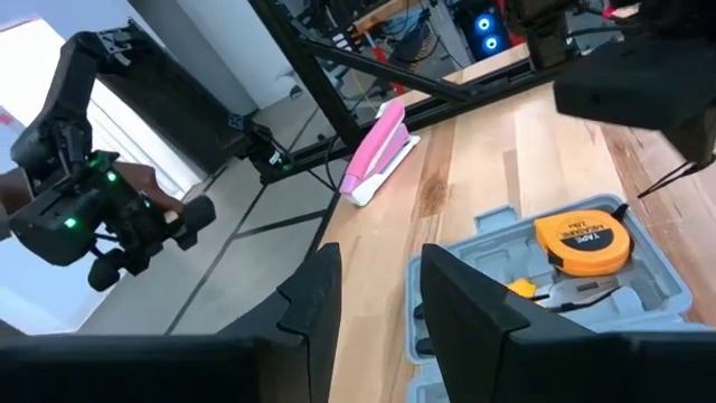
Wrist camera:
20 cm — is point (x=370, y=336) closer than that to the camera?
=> No
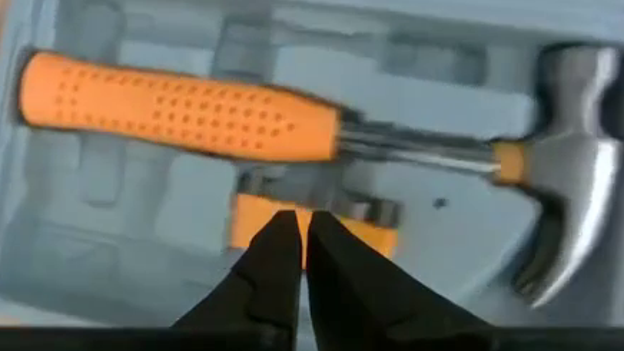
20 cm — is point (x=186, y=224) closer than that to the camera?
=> Yes
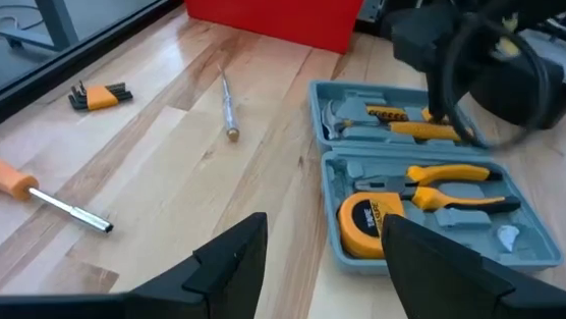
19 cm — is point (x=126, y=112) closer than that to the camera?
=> No
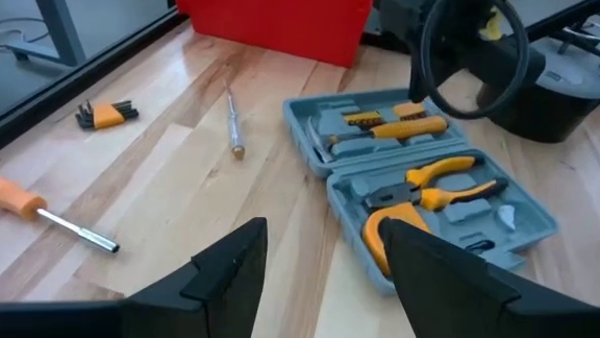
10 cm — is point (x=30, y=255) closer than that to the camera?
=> No
